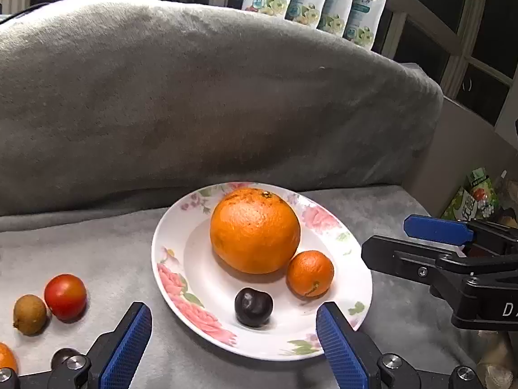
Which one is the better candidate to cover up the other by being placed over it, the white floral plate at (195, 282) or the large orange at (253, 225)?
the white floral plate
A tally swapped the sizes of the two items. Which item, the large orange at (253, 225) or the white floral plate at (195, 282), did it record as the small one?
the white floral plate
